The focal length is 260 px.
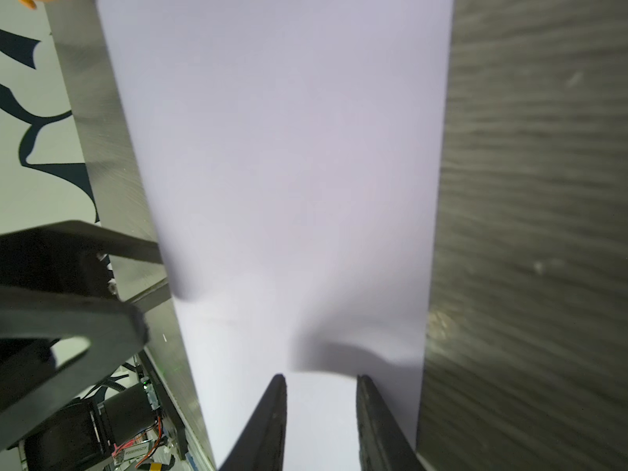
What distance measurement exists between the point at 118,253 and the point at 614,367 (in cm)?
18.3

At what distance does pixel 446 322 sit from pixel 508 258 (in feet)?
0.07

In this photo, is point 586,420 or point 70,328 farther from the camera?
point 70,328

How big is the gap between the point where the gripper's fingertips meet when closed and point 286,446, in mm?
68

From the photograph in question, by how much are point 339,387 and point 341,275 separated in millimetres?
45

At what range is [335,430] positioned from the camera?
0.349 feet

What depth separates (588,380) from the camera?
49 mm

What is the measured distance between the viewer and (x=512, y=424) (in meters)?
0.06

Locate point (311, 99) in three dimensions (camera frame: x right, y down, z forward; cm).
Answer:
(-0.1, -2.9, 6.1)

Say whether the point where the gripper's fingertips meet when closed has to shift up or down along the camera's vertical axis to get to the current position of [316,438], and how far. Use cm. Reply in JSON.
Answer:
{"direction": "down", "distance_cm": 3.4}

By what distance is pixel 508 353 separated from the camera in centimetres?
5.8

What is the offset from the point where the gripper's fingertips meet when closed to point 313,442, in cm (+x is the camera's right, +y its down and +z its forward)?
(-0.2, 3.7, 2.5)

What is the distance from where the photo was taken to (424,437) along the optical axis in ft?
0.26

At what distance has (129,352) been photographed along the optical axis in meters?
0.09

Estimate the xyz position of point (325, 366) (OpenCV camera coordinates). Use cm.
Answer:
(0.5, 4.6, 9.9)

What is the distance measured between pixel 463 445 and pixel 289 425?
84 millimetres

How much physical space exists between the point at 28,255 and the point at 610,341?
21.0 centimetres

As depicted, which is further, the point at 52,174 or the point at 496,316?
the point at 52,174

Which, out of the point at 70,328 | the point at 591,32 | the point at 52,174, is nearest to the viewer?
the point at 591,32

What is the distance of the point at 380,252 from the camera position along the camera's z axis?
0.07 m

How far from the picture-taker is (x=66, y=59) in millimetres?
380

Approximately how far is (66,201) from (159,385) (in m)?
0.40

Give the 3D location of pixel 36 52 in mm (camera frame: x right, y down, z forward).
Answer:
(-466, -290, 462)

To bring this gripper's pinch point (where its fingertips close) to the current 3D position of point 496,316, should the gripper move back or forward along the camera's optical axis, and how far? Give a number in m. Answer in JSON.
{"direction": "back", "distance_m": 0.035}

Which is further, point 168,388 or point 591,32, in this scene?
point 168,388

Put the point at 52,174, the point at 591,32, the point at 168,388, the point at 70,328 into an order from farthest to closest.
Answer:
1. the point at 52,174
2. the point at 168,388
3. the point at 70,328
4. the point at 591,32

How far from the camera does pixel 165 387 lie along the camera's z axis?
398mm
